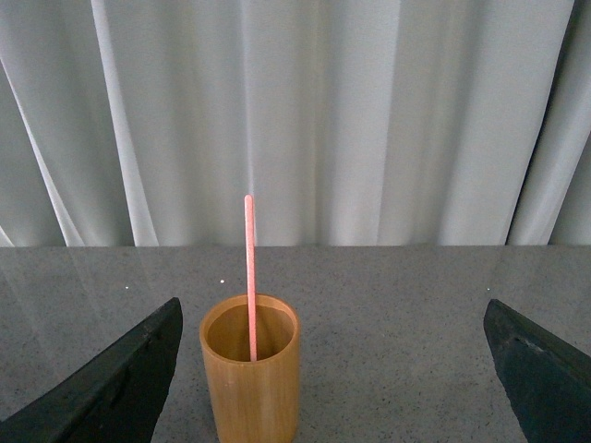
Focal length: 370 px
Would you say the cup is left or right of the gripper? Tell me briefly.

Left, I think.

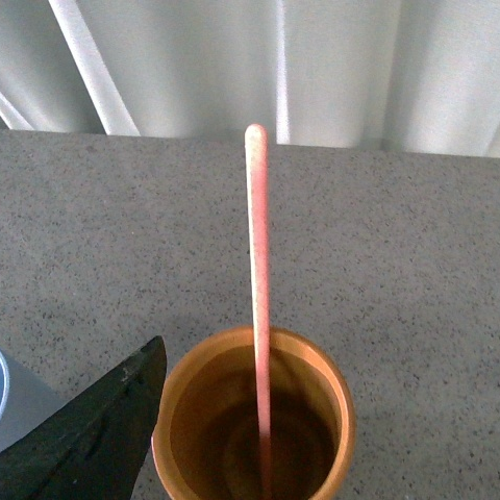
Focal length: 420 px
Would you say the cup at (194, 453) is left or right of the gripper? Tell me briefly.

Left, I think.

